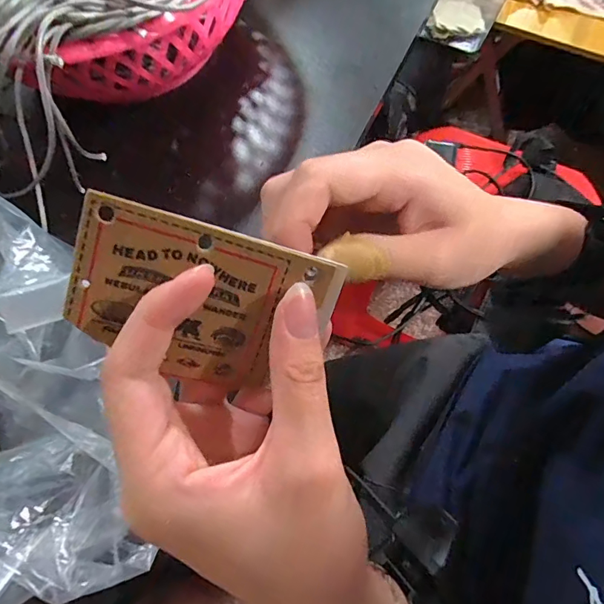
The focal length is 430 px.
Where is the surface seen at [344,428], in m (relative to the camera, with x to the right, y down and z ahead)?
(0.047, 0.139, 0.475)

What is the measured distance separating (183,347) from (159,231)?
0.040m

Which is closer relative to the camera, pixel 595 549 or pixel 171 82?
pixel 595 549

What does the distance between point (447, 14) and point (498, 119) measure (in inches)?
25.92

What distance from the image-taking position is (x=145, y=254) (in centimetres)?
13.5

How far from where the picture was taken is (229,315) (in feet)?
0.477

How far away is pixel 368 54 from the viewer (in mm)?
611

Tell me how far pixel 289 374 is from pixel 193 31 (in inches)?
12.37

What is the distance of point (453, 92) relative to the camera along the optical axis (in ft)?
3.652

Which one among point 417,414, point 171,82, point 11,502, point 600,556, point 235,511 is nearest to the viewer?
point 235,511

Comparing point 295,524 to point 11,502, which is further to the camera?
point 11,502

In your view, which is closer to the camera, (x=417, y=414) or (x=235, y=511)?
(x=235, y=511)

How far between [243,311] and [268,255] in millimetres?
21

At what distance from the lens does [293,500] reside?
130 millimetres

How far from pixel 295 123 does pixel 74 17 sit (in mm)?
188

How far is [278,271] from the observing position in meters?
0.143

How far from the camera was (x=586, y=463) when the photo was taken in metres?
0.223

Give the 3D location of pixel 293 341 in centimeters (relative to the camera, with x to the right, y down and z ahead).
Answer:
(-0.3, 1.3, 14.0)

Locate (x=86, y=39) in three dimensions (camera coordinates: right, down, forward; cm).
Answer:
(-14.5, -17.8, 29.2)

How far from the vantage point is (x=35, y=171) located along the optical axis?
33.8 centimetres

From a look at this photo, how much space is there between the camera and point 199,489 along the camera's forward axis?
127 millimetres

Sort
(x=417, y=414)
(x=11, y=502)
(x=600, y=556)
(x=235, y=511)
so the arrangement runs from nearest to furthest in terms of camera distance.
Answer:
(x=235, y=511), (x=600, y=556), (x=11, y=502), (x=417, y=414)

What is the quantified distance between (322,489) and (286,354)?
0.138 ft
